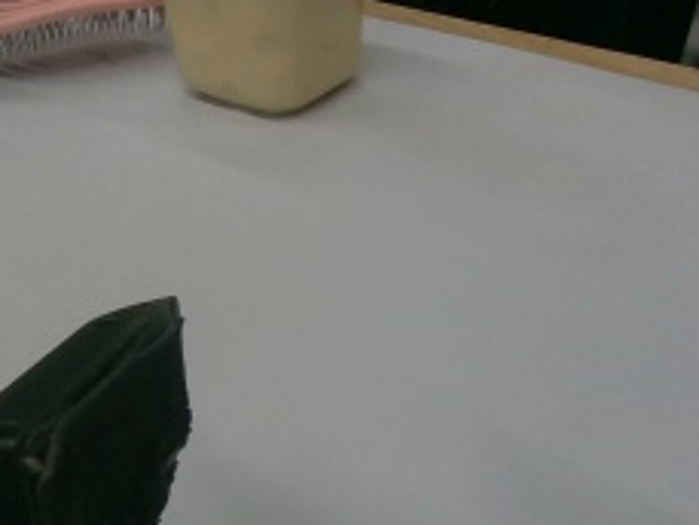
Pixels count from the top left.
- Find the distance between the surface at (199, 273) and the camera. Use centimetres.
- Depth: 24.9 cm.
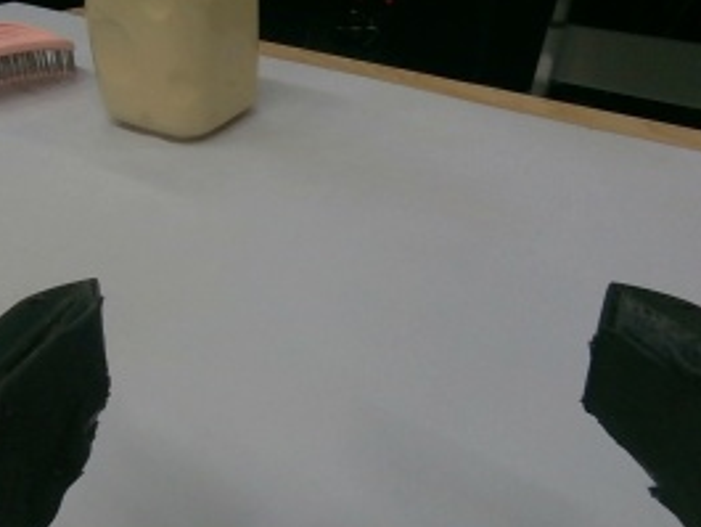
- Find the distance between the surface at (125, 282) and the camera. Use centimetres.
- Depth: 23.6 cm.
